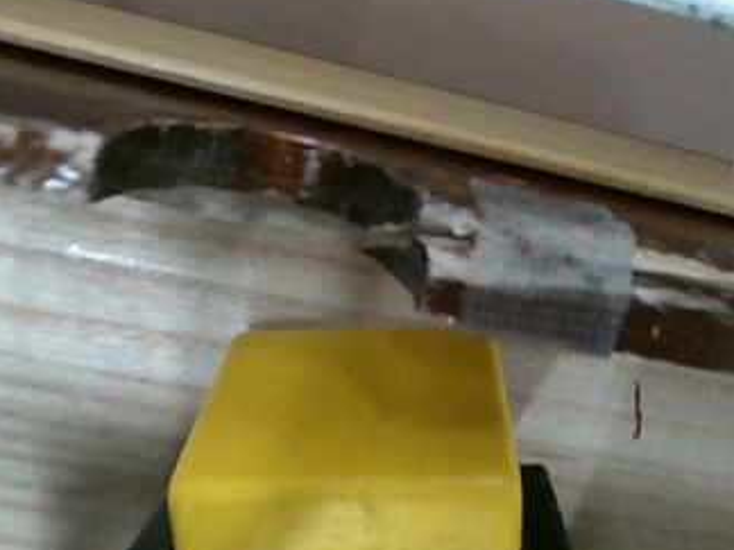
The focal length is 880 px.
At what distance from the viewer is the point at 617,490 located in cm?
20.2

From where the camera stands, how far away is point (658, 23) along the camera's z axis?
0.270m

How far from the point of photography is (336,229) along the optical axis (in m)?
0.114

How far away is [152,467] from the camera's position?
193mm

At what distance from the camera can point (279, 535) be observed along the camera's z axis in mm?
134

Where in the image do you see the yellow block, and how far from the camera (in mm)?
[345,514], 132 mm

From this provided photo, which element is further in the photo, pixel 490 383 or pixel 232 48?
pixel 490 383

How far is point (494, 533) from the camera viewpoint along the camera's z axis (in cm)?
13.1

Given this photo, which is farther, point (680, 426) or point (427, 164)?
point (680, 426)

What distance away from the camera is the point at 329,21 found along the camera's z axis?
0.879ft

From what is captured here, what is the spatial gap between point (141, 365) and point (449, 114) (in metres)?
0.088

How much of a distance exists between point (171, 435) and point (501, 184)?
0.105 metres

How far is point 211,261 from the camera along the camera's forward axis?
0.172m

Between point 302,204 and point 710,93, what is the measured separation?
8.55 inches

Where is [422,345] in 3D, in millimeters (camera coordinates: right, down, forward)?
(11, 13, 168)

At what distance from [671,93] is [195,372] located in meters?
0.186

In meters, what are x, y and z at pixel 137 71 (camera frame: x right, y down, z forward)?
(-0.031, -0.028, 0.117)
